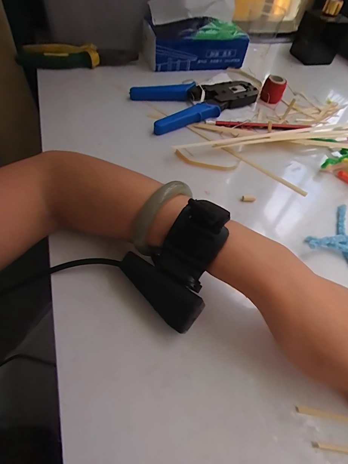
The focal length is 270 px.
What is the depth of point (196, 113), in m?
0.40
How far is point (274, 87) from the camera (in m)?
0.42
